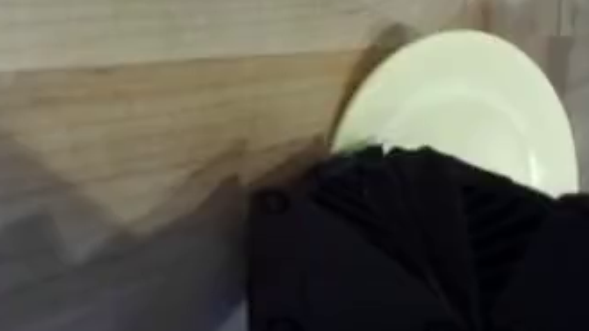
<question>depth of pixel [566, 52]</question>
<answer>49.9 cm</answer>
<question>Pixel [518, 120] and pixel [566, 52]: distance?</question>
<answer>31.5 cm</answer>
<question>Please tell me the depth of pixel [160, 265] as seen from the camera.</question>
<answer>14.4 cm</answer>
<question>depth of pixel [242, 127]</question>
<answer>16.2 cm</answer>
